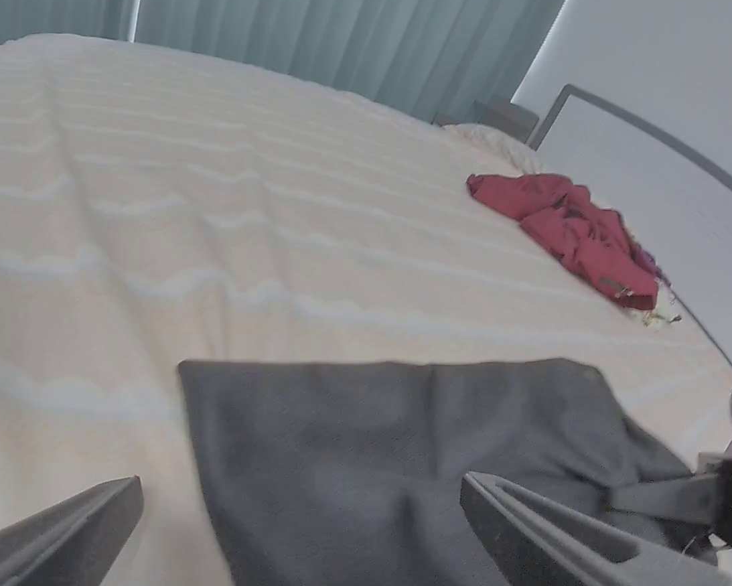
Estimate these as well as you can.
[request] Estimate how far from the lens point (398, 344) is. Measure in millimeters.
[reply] Approximately 208 millimeters
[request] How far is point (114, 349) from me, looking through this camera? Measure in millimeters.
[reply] Approximately 121 millimeters
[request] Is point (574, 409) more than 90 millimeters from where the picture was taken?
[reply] Yes
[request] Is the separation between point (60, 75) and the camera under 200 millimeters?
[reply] No
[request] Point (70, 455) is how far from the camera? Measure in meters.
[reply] Approximately 0.083 meters
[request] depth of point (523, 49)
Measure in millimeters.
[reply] Approximately 1528 millimeters
